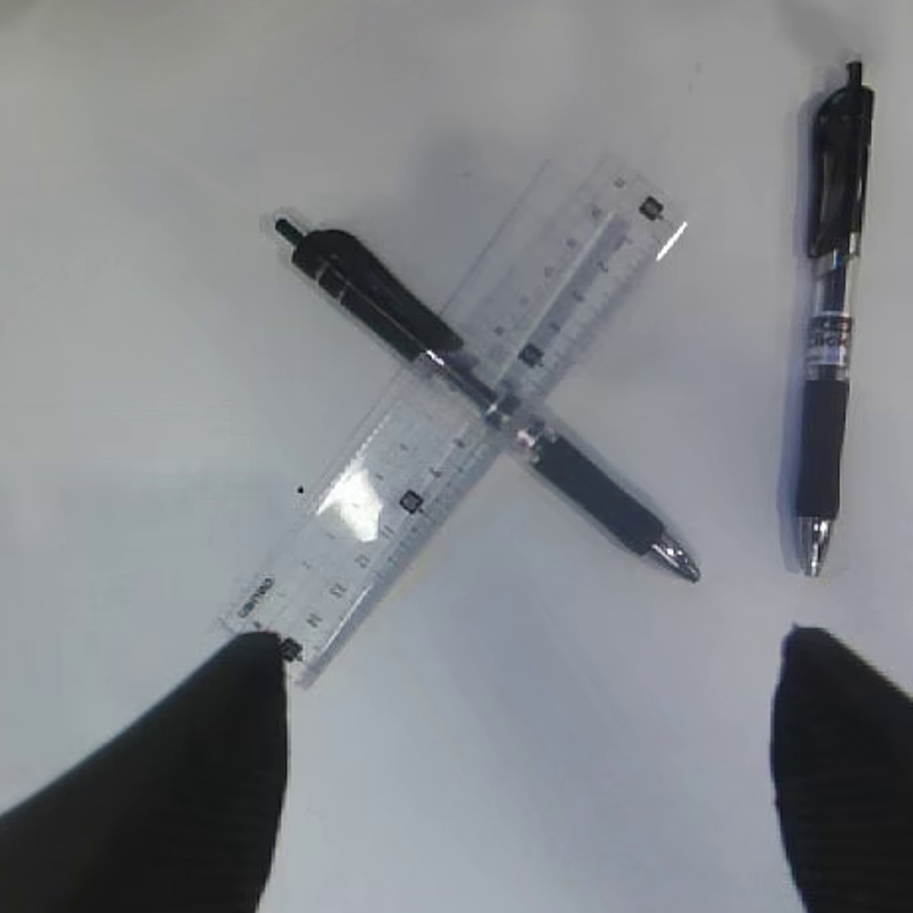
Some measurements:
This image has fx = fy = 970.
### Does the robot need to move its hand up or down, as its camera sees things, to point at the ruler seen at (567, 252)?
Shift up.

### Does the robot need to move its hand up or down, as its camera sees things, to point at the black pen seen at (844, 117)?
Shift up.

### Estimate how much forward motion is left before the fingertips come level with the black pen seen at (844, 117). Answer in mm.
Looks like 191 mm.

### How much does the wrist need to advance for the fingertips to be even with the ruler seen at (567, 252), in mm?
163 mm more.

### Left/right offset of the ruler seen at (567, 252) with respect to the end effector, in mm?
11 mm to the right.

